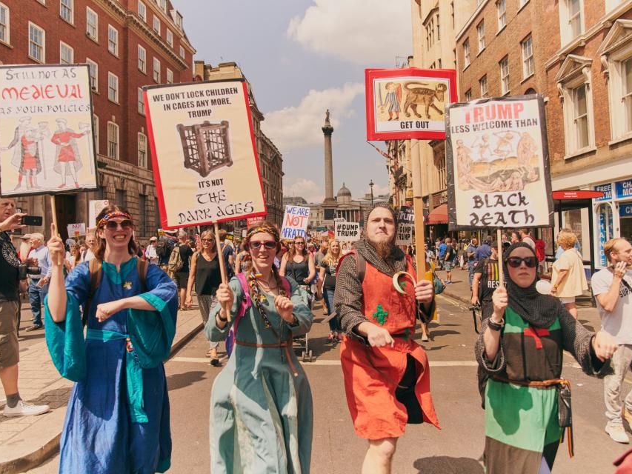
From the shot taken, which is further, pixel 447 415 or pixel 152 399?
pixel 447 415

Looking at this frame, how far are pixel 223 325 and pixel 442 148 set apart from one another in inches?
1276

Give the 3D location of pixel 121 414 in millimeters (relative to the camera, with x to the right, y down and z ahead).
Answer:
(-1099, 1001, 2571)

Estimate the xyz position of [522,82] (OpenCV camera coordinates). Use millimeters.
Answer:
(8962, -6698, 19759)

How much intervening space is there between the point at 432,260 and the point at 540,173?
2500cm

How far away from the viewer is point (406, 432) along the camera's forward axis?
4265 mm

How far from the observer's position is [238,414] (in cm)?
271

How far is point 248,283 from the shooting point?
2918 mm

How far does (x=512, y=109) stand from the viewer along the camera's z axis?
11.0ft

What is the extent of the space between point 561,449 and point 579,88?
1576cm

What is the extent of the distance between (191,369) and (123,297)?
14.3 feet

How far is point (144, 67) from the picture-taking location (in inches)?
1309

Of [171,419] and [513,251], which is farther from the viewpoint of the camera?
[171,419]

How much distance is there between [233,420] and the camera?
2.74m

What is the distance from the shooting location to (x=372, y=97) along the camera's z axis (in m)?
6.25

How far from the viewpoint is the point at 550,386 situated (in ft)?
8.60

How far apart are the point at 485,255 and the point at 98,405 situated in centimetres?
1033

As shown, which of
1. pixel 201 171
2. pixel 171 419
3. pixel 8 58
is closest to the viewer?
pixel 201 171

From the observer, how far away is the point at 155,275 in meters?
2.85

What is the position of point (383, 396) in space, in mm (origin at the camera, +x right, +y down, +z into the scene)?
(413, 978, 2793)

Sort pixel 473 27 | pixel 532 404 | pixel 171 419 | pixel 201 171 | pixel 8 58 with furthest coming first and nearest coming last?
pixel 473 27, pixel 8 58, pixel 171 419, pixel 201 171, pixel 532 404

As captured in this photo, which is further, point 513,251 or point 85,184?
point 85,184

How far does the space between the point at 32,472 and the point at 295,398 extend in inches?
94.6
